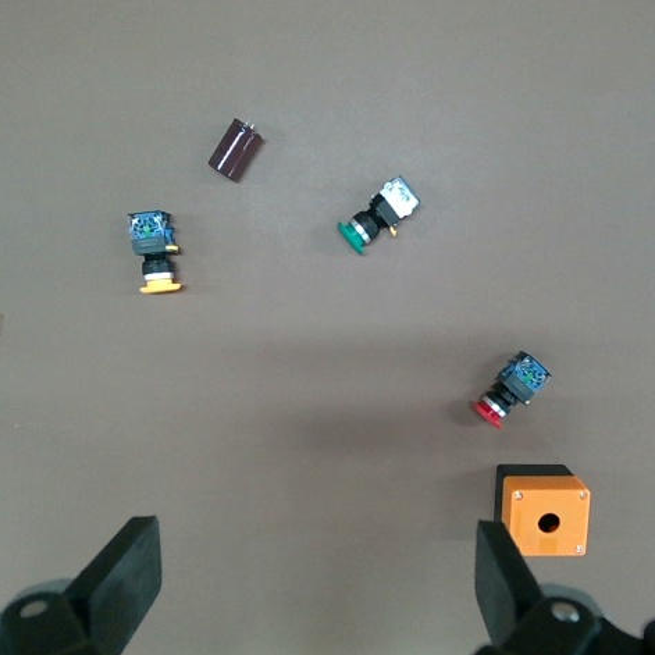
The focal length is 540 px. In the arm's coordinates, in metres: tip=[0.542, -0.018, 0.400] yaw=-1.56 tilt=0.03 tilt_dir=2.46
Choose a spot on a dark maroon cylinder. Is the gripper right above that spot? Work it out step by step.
Dark maroon cylinder: at (232, 156)
Spot straight below the gripper: (351, 339)
Error right in the picture ≈ -0.109 m
Error up in the picture ≈ 0.182 m
Picture right, in the arm's axes = (cos(yaw), sin(yaw)) = (cos(-1.56), sin(-1.56)) = (0.011, -1.000)
Picture up, in the arm's axes = (-sin(yaw), cos(yaw)) = (1.000, 0.011)
Move = error right × picture right + error up × picture up = -0.109 × (0.011, -1.000) + 0.182 × (1.000, 0.011) = (0.181, 0.111) m
New position = tip + move = (0.542, -0.018) + (0.181, 0.111) = (0.723, 0.093) m
Length of the move = √(0.181² + 0.111²) = 0.212 m
Lined up (within 0.02 m)? 0.212 ≥ 0.02, so no
